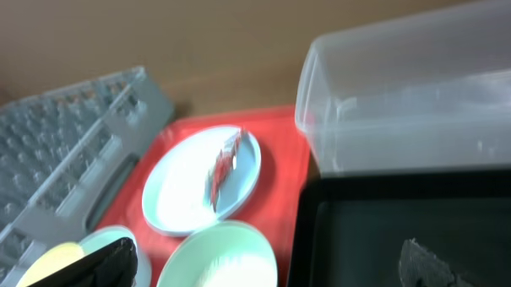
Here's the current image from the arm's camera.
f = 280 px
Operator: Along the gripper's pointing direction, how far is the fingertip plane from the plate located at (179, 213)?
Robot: roughly 23.0 centimeters
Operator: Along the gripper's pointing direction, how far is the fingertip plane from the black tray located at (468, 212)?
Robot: roughly 13.7 centimeters
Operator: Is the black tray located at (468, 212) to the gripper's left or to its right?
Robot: right
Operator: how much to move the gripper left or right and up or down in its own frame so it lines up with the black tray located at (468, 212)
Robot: right 18.7 centimeters, then down 8.6 centimeters
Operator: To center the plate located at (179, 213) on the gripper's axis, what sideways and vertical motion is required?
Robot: left 12.1 centimeters, then down 16.1 centimeters
